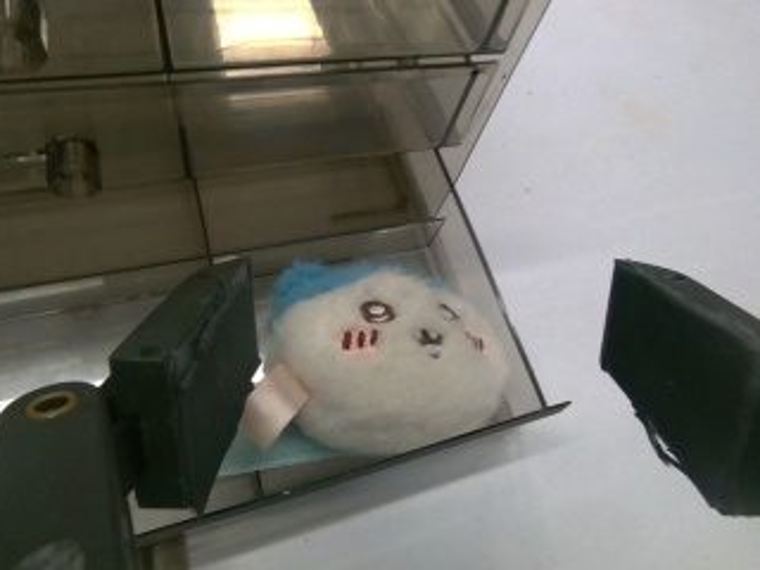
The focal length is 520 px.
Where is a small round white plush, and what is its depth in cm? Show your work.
Pixel: (383, 340)
Endpoints: (382, 453), (389, 270)
Apparent size = sqrt((389 - 382)^2 + (453 - 270)^2) = 183 px
Actual size ≈ 4.4 cm
Distance = focal length * actual size / apparent size = 520 * 4.4 / 183 = 12.5 cm
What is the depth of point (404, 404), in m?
0.115
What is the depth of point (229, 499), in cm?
13.1
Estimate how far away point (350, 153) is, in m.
0.142
